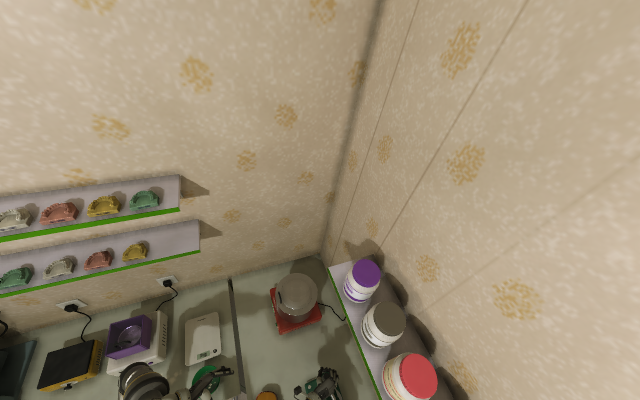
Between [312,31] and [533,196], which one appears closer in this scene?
[533,196]

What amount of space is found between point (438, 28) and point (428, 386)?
32.25 inches

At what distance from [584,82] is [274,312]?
1.419 metres

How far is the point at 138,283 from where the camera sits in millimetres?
1210

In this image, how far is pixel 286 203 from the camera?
45.51 inches

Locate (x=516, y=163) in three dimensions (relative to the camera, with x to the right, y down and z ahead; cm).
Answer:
(34.7, -6.4, 41.3)

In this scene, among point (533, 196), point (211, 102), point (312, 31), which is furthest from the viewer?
point (211, 102)

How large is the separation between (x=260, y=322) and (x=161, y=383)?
0.646 meters

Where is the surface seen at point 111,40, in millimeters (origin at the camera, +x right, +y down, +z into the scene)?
(-470, -360, 528)

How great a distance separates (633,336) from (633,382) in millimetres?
70

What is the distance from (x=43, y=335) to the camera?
117.6 centimetres

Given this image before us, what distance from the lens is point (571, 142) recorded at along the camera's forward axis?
0.342m

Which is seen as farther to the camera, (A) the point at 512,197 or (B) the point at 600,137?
(A) the point at 512,197

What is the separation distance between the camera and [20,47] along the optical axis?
0.489 metres

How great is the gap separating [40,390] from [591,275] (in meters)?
1.857

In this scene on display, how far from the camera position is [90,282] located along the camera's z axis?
3.543 ft

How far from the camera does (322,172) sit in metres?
1.084

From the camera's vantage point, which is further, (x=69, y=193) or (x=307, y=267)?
(x=307, y=267)

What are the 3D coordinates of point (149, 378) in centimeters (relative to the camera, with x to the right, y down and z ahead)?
(-51.8, 54.3, 71.1)

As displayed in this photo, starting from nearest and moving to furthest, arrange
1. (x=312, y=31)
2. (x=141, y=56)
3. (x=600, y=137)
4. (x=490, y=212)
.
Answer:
(x=600, y=137)
(x=490, y=212)
(x=141, y=56)
(x=312, y=31)

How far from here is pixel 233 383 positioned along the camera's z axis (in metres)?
1.142

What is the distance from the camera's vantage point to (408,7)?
57.0cm

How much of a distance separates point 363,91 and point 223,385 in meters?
1.452
